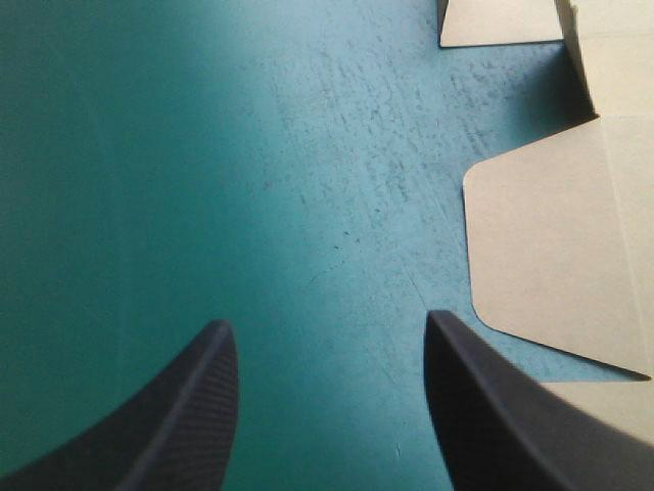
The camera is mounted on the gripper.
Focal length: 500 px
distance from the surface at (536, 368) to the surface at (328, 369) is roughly 0.131 m
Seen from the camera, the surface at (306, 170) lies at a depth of 0.407 m.
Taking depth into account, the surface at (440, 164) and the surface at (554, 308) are 0.132 m apart.
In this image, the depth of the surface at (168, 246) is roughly 0.393 m.
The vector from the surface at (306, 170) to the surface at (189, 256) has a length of 0.113 m.
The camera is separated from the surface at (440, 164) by 0.393 m.
